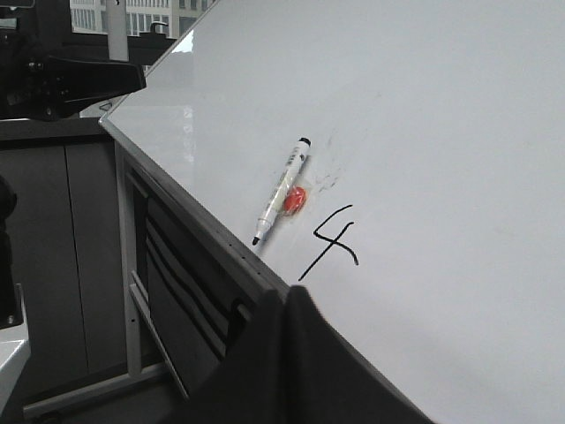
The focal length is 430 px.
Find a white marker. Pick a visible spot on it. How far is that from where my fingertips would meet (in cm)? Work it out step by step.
Where the fingertips would meet: pixel (288, 320), depth: about 11.7 cm
White marker: pixel (266, 221), depth: about 43.1 cm
Ahead = object depth - fingertip depth = 43.1 - 11.7 = 31.4 cm
Right of the fingertips: about -2.0 cm
Down from the fingertips: about -1.3 cm
Distance = sqrt(ahead^2 + right^2 + down^2) = sqrt(31.4^2 + (-2.0)^2 + (-1.3)^2) = 31.5 cm
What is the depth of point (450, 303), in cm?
29.3
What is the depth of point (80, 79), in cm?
35.5
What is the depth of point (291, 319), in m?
0.094
